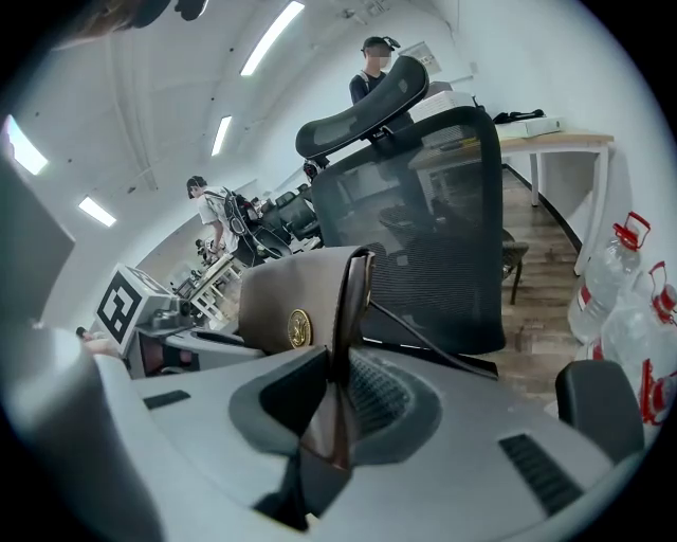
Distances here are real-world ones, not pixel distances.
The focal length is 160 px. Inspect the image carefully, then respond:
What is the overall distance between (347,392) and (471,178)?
1.271 feet

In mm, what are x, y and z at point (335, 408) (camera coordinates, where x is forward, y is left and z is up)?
(97, 2, -104)

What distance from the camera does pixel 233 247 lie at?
1350mm

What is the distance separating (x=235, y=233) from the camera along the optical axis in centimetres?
129.5

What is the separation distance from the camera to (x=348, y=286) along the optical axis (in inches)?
4.10

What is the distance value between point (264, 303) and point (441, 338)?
1.276 feet

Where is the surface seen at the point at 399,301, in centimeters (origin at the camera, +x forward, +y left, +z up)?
(37.1, -14.9, -7.9)

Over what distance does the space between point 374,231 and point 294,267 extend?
0.985 ft

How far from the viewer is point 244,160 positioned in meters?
3.738

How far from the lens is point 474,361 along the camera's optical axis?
28.1 centimetres

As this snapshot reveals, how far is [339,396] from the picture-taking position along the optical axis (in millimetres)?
98

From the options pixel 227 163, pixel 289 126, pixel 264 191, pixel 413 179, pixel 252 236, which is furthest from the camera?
pixel 264 191

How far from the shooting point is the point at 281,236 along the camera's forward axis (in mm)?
2455

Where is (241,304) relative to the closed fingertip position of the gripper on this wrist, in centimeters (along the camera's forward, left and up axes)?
(5.2, 10.0, 1.3)

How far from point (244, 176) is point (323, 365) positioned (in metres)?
5.418

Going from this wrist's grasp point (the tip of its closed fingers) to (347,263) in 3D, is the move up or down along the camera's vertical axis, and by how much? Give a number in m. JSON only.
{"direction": "up", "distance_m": 0.057}

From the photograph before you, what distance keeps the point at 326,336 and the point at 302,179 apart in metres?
4.283

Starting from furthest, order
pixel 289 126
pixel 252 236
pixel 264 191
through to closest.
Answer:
pixel 264 191, pixel 289 126, pixel 252 236

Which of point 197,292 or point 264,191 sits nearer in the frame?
point 197,292

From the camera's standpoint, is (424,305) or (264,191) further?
(264,191)

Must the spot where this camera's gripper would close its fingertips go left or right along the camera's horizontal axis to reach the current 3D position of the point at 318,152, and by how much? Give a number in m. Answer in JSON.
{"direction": "left", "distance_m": 0.042}

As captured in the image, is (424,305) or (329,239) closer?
(424,305)

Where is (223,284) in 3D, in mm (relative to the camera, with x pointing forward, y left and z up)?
(4135, 3393, -463)

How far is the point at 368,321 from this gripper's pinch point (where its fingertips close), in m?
0.372

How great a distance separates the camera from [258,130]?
2.987m

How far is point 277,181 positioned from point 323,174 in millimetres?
4423

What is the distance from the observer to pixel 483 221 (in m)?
0.230
